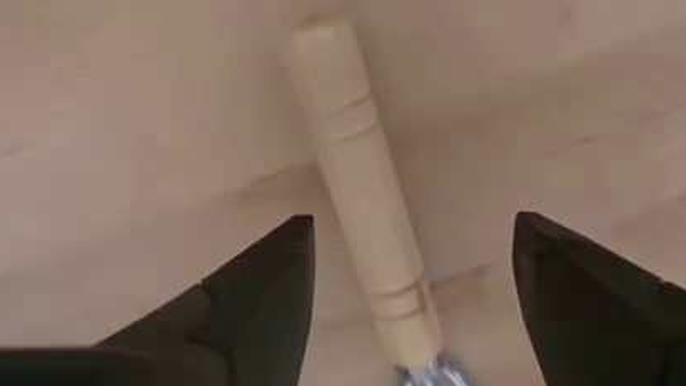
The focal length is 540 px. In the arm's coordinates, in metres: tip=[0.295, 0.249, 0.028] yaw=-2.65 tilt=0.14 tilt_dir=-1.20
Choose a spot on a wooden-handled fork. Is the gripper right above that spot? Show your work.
Wooden-handled fork: at (363, 201)
Spot straight below the gripper: (407, 195)
Offset right in the image: about -0.011 m
Offset up in the image: about 0.000 m
Image right, in the arm's axes = (cos(yaw), sin(yaw)) = (cos(-2.65), sin(-2.65)) = (-0.882, -0.472)
Image up, in the arm's axes = (-sin(yaw), cos(yaw)) = (0.472, -0.882)
Move = offset right * image right + offset up * image up = -0.011 * (-0.882, -0.472) + 0.000 * (0.472, -0.882) = (0.010, 0.005) m
Target = tip + move = (0.295, 0.249) + (0.010, 0.005) = (0.305, 0.254) m
Length of the move = sqrt(0.010^2 + 0.005^2) = 0.011 m
Lined up (within 0.02 m)? 0.011 < 0.02, so yes
